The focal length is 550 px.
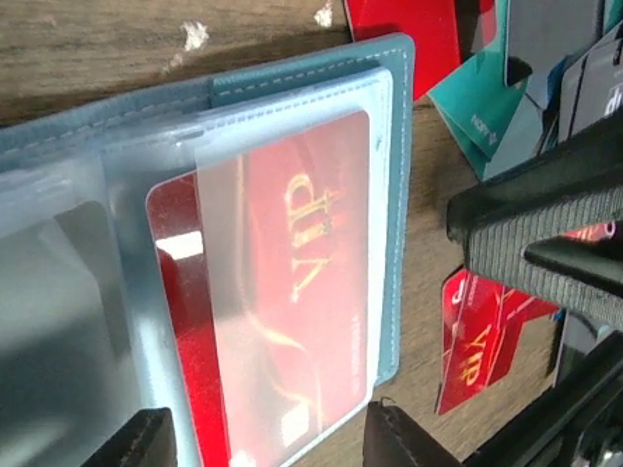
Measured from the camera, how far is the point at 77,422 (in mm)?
95

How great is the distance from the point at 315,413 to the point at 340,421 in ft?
0.04

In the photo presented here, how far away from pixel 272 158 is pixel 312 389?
2.54 inches

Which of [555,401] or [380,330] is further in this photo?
[555,401]

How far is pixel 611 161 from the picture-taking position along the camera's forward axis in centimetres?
16.7

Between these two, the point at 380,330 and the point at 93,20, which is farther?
the point at 380,330

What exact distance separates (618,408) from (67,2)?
0.48m

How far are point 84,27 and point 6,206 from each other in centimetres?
3.1

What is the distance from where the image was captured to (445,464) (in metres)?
0.07

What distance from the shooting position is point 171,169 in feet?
0.29

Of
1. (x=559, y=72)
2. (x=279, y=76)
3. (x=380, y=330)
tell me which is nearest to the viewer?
(x=279, y=76)

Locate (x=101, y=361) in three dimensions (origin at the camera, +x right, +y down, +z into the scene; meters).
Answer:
(-0.037, 0.023, 0.094)

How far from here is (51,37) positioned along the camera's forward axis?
8.0 cm

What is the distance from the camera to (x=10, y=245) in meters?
0.07

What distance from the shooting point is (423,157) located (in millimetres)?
162

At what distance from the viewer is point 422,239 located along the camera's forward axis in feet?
0.58

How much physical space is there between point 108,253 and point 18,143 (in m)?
0.02

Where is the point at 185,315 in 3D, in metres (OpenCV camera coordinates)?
(-0.023, 0.015, 0.100)

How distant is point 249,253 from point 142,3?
49 mm

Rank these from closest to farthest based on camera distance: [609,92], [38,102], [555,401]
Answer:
[38,102]
[609,92]
[555,401]

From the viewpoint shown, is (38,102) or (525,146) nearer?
(38,102)

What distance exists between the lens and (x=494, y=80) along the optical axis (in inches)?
6.71

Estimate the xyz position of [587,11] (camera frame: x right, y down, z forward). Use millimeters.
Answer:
(95, -77, 198)
